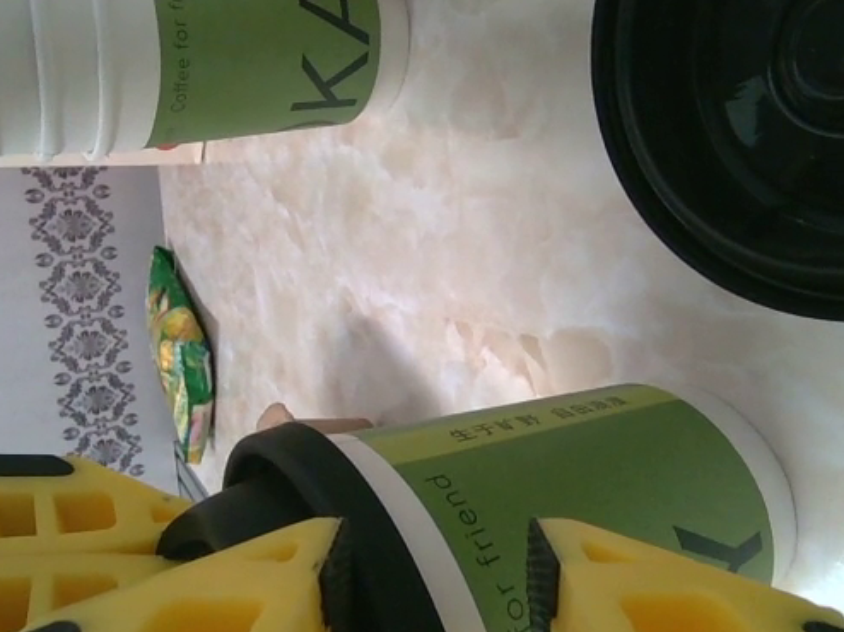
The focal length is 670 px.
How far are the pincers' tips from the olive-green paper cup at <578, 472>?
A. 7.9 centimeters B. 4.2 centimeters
B. 4.2 centimeters
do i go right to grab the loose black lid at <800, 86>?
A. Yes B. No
A. Yes
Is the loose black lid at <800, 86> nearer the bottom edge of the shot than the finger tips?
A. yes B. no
B. no
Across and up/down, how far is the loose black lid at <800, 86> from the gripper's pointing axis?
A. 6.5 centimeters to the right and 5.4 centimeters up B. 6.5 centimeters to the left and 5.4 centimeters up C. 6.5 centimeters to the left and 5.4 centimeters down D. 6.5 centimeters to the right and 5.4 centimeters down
A. 6.5 centimeters to the right and 5.4 centimeters up
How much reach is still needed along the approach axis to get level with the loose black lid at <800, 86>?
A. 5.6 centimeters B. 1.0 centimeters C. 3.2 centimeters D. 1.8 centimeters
A. 5.6 centimeters
